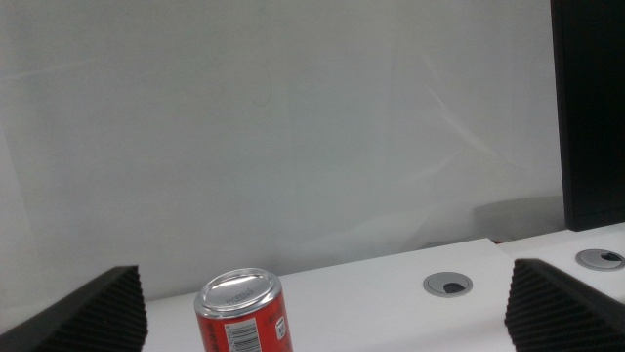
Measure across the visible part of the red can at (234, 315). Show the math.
Real size ≈ 5.4 cm
Opposite edges: (198, 321), (284, 307)
Size in the image = √((284 − 198)² + (321 − 307)²) = 87 px
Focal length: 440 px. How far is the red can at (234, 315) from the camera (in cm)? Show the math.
Distance = focal length × real size ÷ size in the image = 440 × 5.4 ÷ 87 = 27.3 cm
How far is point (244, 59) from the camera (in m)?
0.56
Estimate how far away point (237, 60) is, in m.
0.56
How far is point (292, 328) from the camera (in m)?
0.49
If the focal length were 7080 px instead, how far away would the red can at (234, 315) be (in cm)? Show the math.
Distance = focal length × real size ÷ size in the image = 7080 × 5.4 ÷ 87 = 439.4 cm
